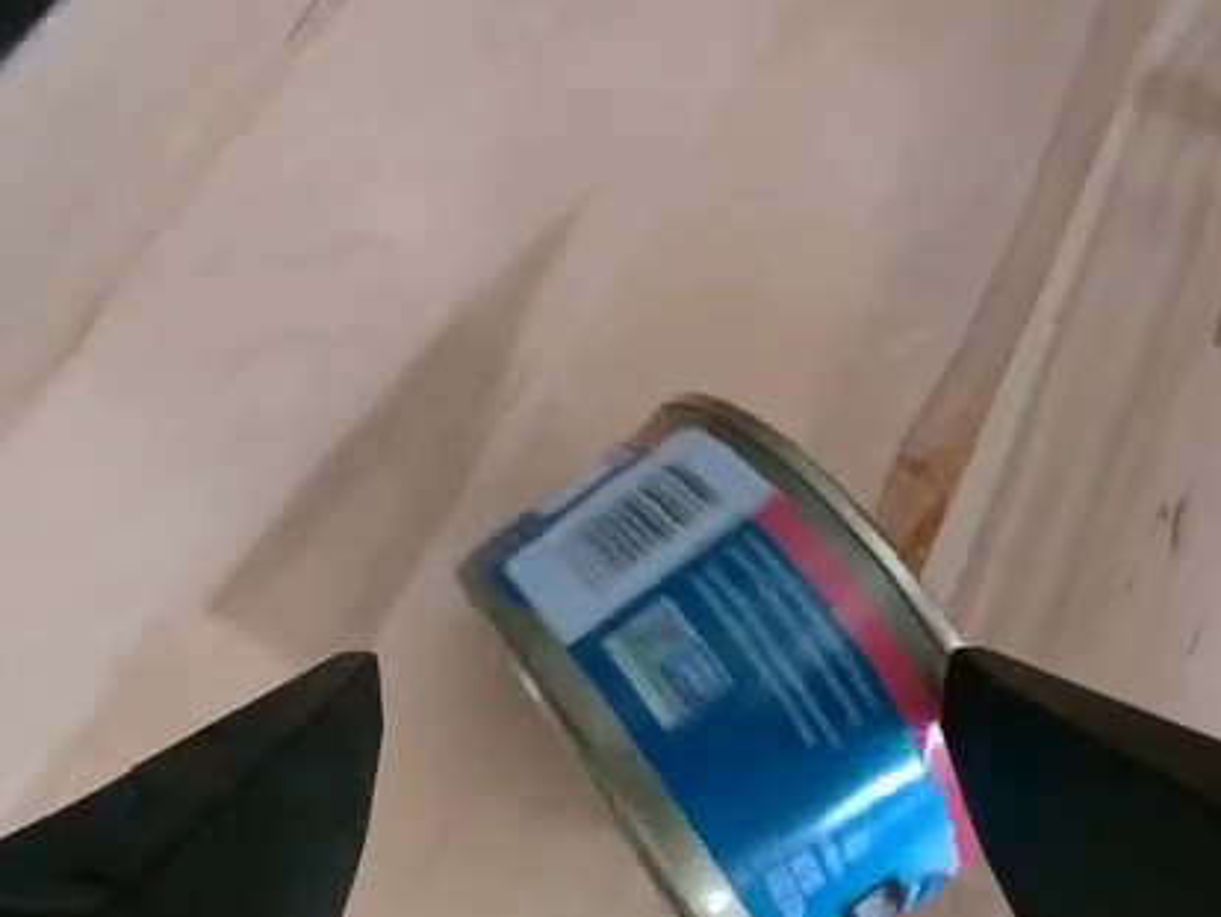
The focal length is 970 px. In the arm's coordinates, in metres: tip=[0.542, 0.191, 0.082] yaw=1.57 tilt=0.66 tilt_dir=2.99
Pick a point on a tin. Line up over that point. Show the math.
Tin: at (729, 703)
Where the gripper would land: (675, 691)
Error right in the image ≈ 0.006 m
Error up in the image ≈ -0.001 m
Image right, in the arm's axes = (cos(yaw), sin(yaw)) = (cos(1.57), sin(1.57)) = (0.001, 1.000)
Image up, in the arm's axes = (-sin(yaw), cos(yaw)) = (-1.000, 0.001)
Move = error right × image right + error up × image up = 0.006 × (0.001, 1.000) + (-0.001) × (-1.000, 0.001) = (0.001, 0.006) m
New position = tip + move = (0.542, 0.191) + (0.001, 0.006) = (0.543, 0.197) m
Length of the move = √(0.001² + 0.006²) = 0.006 m
Lined up before the move (within 0.02 m)? 0.006 < 0.02, so yes
